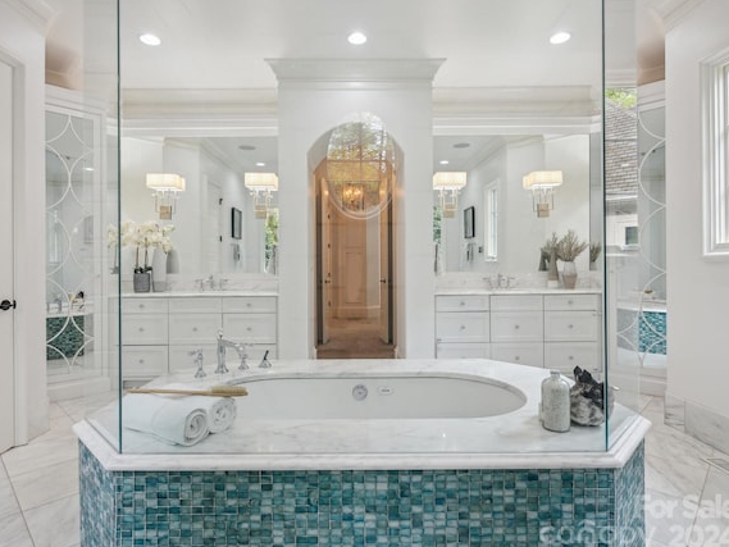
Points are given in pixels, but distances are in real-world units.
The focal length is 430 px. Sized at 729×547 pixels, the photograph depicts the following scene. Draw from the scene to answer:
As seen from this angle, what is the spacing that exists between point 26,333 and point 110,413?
1.77 metres

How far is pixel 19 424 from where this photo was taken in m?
2.60

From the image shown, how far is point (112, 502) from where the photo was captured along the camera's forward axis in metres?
1.29

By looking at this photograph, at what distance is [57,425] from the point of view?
2872 millimetres

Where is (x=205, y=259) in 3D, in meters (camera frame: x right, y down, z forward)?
(-0.90, -0.08, 2.40)

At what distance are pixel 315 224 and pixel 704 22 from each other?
2617mm

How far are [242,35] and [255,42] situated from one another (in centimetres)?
8

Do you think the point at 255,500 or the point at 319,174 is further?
the point at 319,174

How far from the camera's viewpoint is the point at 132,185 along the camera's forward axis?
76.1 inches

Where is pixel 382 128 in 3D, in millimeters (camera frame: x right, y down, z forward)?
(106, -870, 2551)

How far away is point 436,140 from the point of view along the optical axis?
2709mm

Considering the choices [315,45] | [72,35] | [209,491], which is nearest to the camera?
[209,491]

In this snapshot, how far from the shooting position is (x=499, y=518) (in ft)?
4.25

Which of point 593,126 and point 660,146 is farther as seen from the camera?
point 660,146

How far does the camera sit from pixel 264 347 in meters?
2.32

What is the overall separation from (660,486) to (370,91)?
8.34ft

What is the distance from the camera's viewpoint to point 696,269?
8.84 feet

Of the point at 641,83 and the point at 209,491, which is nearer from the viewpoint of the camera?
the point at 209,491

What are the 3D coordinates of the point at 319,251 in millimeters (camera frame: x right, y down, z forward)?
(-261, -128, 2479)

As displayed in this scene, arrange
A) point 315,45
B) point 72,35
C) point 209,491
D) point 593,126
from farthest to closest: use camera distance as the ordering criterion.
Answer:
point 72,35 > point 315,45 > point 593,126 > point 209,491

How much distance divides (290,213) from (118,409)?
1.43 m

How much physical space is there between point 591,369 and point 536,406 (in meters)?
0.24

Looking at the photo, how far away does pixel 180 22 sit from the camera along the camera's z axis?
7.59ft
